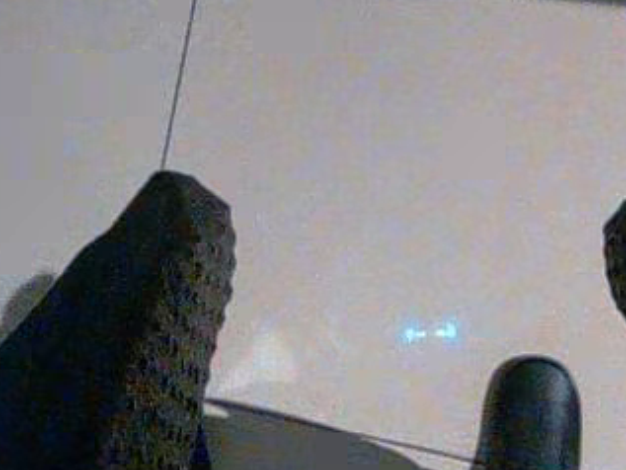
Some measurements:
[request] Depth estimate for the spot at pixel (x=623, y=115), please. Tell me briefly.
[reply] Approximately 59 cm.
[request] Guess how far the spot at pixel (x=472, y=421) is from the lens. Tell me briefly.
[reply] 62 cm.
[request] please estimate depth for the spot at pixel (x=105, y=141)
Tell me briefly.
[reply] 70 cm.
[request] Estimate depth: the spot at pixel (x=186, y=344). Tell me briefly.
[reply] Roughly 8 cm from the viewpoint.
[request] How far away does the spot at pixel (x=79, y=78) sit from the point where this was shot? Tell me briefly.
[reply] Depth: 71 cm.
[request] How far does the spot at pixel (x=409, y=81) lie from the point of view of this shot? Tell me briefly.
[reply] 63 cm, roughly.
